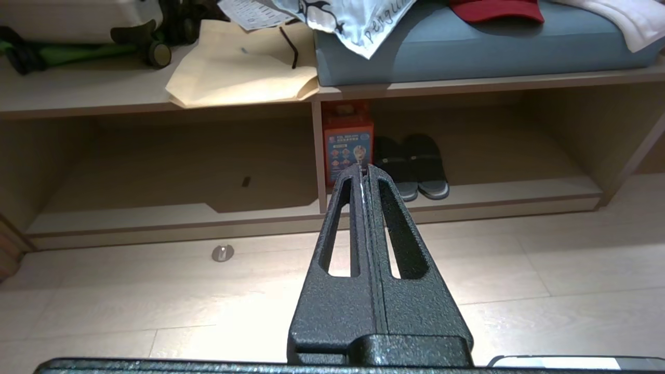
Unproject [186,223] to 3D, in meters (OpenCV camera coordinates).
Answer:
(-0.392, 0.087, 0.902)

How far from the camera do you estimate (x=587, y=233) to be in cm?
93.2

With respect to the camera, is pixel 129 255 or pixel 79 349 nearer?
pixel 79 349

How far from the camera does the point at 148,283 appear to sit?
85.4cm

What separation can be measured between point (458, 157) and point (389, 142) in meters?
0.223

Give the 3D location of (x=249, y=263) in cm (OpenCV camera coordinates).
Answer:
(-22.3, 19.1, 89.2)

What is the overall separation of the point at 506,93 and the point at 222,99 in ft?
3.465

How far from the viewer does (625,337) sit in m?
0.731

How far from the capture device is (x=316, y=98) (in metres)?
0.671

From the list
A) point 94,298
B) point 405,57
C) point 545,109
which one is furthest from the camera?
point 545,109

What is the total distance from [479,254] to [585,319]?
10.17 inches

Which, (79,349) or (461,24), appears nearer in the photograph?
(461,24)

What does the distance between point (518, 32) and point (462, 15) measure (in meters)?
0.113

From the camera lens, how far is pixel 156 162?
1084 millimetres

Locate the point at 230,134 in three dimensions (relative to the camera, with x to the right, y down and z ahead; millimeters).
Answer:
(-359, -194, 1178)

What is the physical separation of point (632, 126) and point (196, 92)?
40.70 inches

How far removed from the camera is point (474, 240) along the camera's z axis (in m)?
0.928

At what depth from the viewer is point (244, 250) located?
3.024 ft

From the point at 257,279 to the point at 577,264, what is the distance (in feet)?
2.692

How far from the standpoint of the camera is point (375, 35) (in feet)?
1.858

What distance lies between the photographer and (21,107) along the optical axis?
2.138ft

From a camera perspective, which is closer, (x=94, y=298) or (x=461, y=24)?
(x=461, y=24)

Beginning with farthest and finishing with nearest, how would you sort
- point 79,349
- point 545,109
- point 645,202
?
1. point 545,109
2. point 645,202
3. point 79,349
